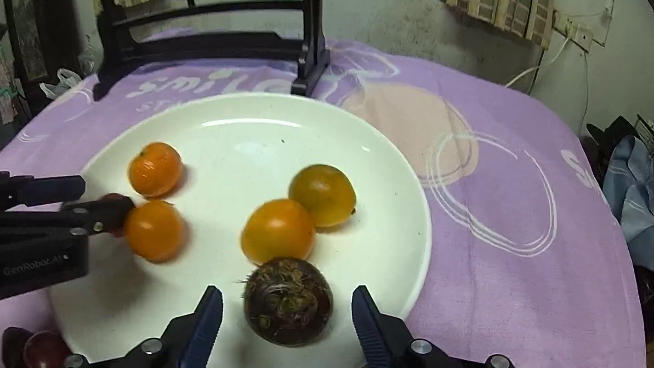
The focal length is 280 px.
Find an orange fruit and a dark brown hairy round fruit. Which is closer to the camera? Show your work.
Orange fruit: at (154, 231), depth ≈ 15.2 cm
Dark brown hairy round fruit: at (289, 302), depth ≈ 12.5 cm
Depths: 12.5 < 15.2
Closer: dark brown hairy round fruit
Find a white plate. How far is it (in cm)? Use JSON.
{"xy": [241, 127], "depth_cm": 24.8}
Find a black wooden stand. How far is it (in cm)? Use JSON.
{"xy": [204, 35], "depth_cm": 32.8}
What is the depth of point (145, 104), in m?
0.30
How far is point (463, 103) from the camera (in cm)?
28.1
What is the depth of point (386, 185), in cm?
18.9
